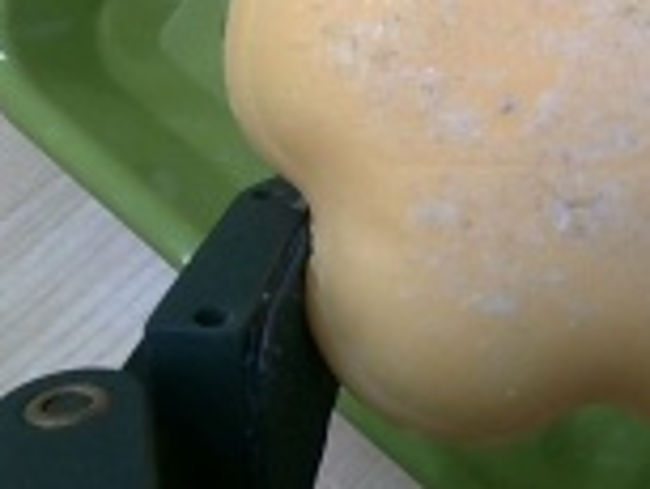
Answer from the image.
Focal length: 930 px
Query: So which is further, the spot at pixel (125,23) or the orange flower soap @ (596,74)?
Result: The spot at pixel (125,23).
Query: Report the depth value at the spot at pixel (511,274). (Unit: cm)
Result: 7 cm.
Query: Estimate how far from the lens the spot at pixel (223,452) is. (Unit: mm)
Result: 76 mm.
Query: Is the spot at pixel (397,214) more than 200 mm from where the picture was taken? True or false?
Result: False.
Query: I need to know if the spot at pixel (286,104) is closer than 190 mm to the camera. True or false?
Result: True.
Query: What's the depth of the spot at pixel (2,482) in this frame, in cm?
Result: 7 cm.
